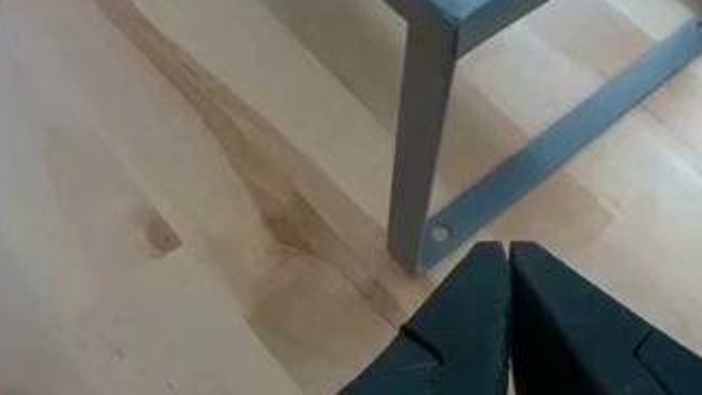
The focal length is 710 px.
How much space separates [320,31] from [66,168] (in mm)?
115

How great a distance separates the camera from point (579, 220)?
0.267 m

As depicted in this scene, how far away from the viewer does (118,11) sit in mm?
316

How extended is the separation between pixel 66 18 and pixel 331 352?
0.603ft

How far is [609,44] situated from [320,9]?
133 millimetres

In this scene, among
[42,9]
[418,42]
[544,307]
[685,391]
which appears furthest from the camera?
[42,9]

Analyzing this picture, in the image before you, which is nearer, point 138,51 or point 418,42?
point 418,42

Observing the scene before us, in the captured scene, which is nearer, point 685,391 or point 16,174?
point 685,391

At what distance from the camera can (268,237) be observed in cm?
26.4

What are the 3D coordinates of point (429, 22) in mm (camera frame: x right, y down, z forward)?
(16, -36, 144)

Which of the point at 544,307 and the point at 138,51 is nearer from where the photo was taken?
the point at 544,307

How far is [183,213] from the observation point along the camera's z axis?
268 mm

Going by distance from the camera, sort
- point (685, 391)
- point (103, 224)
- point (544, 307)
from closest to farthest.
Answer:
point (685, 391) → point (544, 307) → point (103, 224)

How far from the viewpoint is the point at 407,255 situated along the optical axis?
0.814 ft

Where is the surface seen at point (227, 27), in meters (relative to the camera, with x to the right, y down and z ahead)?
(-0.052, -0.074, 0.313)

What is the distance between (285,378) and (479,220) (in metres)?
0.089

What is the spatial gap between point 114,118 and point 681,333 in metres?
0.229

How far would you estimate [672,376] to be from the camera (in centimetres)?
6.2

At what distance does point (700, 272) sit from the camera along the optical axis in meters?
0.256

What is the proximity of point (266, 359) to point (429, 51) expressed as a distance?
132 millimetres

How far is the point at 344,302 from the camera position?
0.825ft

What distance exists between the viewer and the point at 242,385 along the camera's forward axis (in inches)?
9.38

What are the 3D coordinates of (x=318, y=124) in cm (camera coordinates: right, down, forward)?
(-1.2, -2.9, 28.8)
